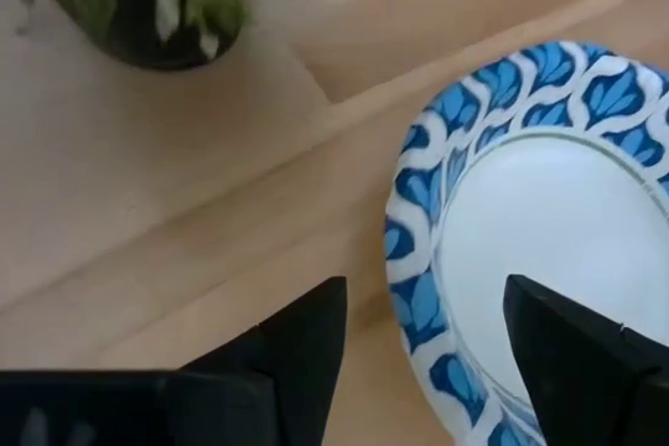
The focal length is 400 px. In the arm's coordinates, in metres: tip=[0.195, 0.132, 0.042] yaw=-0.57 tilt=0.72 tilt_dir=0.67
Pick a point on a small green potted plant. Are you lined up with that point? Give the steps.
Small green potted plant: at (166, 35)
Going straight down, the gripper lands at: (411, 303)
Offset right in the image ≈ -0.088 m
Offset up in the image ≈ 0.099 m
Image right, in the arm's axes = (cos(yaw), sin(yaw)) = (cos(-0.57), sin(-0.57)) = (0.842, -0.540)
Image up, in the arm's axes = (-sin(yaw), cos(yaw)) = (0.540, 0.842)
Move = offset right * image right + offset up * image up = -0.088 * (0.842, -0.540) + 0.099 * (0.540, 0.842) = (-0.021, 0.131) m
New position = tip + move = (0.195, 0.132) + (-0.021, 0.131) = (0.174, 0.263) m
Distance to move = sqrt((-0.021)^2 + 0.131^2) = 0.133 m
Lined up (within 0.02 m)? 0.133 >= 0.02, so no
